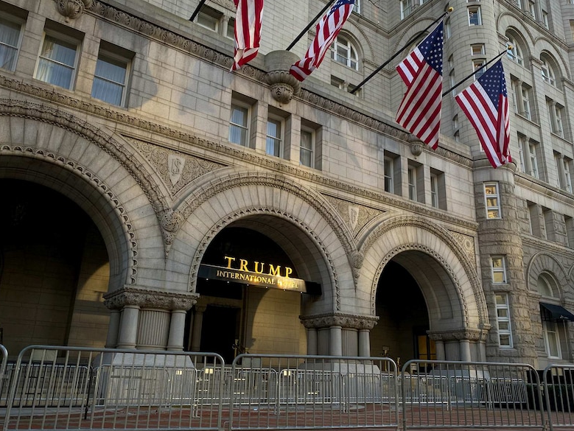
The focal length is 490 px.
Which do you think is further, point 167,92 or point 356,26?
point 356,26

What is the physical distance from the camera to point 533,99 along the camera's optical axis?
28.8 meters

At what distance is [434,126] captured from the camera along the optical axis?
16.7 m

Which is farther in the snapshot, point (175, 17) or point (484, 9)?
point (484, 9)

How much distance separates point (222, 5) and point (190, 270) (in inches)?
558

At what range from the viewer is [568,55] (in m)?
33.2

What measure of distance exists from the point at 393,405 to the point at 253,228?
27.3 ft

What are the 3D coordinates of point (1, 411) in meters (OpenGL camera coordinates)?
(-4.64, -3.19, -7.95)

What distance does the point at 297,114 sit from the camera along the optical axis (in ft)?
58.5

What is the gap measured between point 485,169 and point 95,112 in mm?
17692

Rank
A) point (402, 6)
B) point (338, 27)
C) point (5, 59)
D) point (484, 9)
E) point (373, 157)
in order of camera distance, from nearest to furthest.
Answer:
point (5, 59)
point (338, 27)
point (373, 157)
point (484, 9)
point (402, 6)

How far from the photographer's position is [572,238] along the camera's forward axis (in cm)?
2738

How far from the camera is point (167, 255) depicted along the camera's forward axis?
13.4 metres

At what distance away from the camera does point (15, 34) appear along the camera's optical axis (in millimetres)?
13315

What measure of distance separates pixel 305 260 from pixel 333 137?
4.92m

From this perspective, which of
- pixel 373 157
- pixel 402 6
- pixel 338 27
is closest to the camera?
pixel 338 27

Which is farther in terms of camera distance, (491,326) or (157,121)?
(491,326)

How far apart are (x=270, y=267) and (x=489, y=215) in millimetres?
11719

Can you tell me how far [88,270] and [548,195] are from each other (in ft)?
77.3

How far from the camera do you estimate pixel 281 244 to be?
1760 centimetres

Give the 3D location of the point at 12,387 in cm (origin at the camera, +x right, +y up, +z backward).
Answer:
(-327, -205, -582)

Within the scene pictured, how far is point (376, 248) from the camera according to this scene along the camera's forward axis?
59.7 feet

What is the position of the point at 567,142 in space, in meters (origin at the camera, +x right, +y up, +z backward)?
(17.52, 4.56, -30.03)
